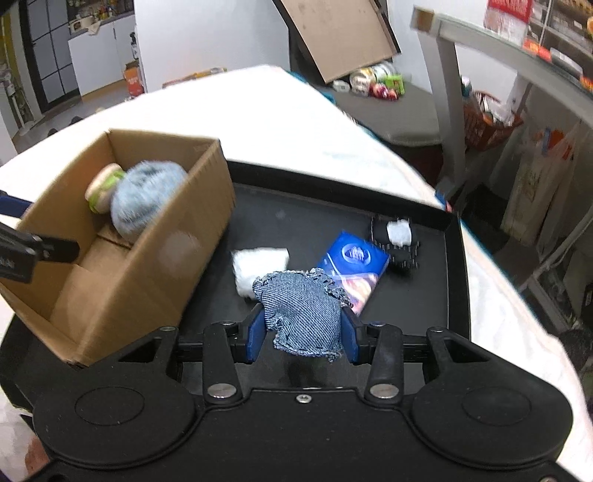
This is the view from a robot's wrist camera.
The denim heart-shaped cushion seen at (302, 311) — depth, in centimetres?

12.6 centimetres

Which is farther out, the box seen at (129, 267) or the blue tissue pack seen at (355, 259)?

the blue tissue pack

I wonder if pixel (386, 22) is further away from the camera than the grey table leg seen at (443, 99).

yes

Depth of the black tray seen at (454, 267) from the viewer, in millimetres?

246 millimetres

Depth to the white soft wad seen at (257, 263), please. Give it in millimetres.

220 millimetres

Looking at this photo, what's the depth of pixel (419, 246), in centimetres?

27.4 centimetres

